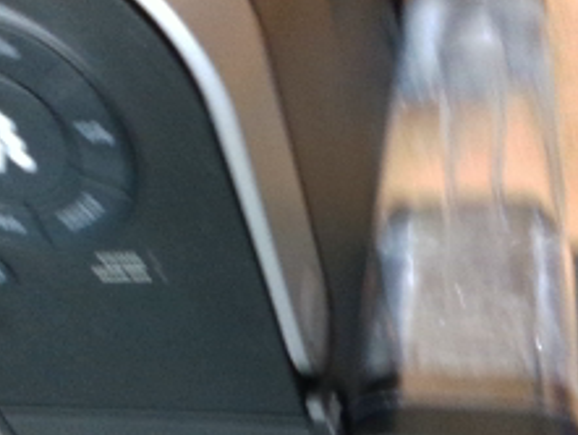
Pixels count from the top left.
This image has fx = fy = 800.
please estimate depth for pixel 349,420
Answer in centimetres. 26.1 cm
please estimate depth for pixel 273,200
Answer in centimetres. 20.1 cm
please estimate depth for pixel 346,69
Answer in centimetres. 29.9 cm
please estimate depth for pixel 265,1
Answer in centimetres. 20.4 cm
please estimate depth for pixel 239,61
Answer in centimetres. 18.3 cm
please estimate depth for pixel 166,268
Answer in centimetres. 20.9 cm
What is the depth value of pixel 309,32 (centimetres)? 24.8 cm
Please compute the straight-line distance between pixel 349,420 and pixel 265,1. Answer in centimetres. 13.6 cm
